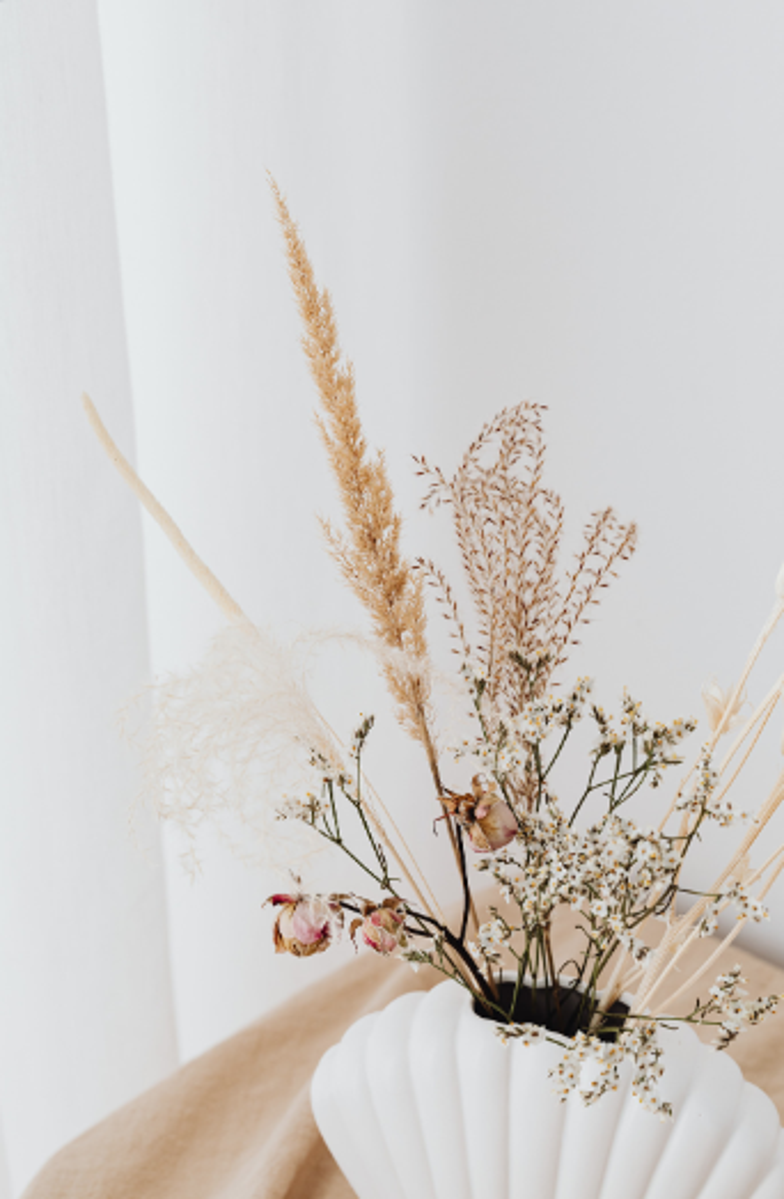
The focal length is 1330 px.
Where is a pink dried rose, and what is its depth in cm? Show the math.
Pixel: (482, 817)
Edges: (466, 796), (507, 844)
Size in pixels = √((507 − 466)² + (844 − 796)²) = 63 px
Physical size ≈ 2.6 cm
Distance from the camera = focal length × physical size ÷ size in pixels = 1330 × 2.6 ÷ 63 = 54.9 cm
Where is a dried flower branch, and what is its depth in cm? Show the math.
Pixel: (367, 516)
Edges: (271, 179), (464, 922)
Size in pixels = √((464 − 271)² + (922 − 179)²) = 768 px
Physical size ≈ 33.4 cm
Distance from the camera = focal length × physical size ÷ size in pixels = 1330 × 33.4 ÷ 768 = 57.8 cm
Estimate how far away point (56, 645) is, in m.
0.831
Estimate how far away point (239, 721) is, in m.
0.545
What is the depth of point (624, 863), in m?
0.530
